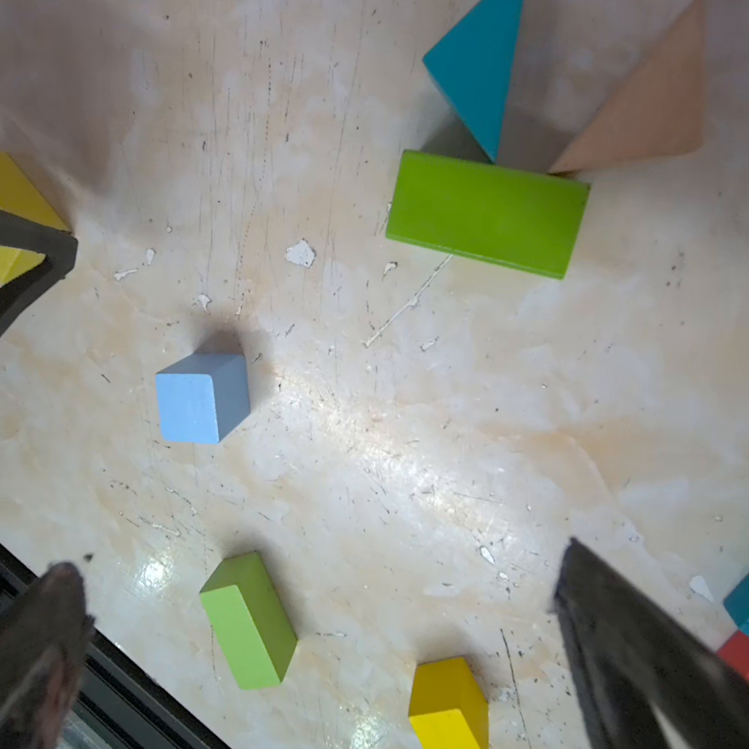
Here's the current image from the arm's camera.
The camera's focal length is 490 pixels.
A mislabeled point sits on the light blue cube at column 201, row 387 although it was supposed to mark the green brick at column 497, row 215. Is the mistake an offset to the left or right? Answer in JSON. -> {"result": "left"}
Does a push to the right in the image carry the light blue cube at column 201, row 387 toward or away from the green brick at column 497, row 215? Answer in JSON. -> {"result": "toward"}
